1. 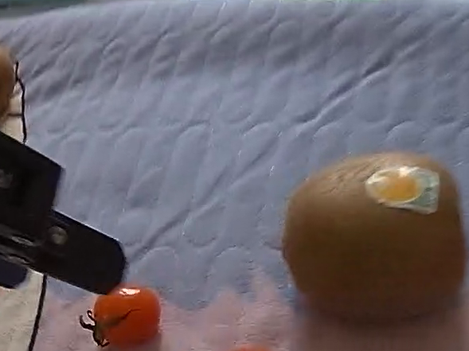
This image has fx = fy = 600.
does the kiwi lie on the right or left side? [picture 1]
right
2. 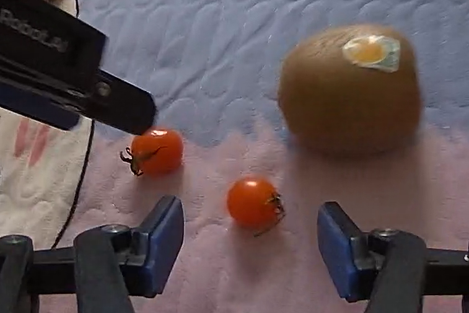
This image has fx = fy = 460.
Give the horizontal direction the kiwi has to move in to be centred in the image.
left
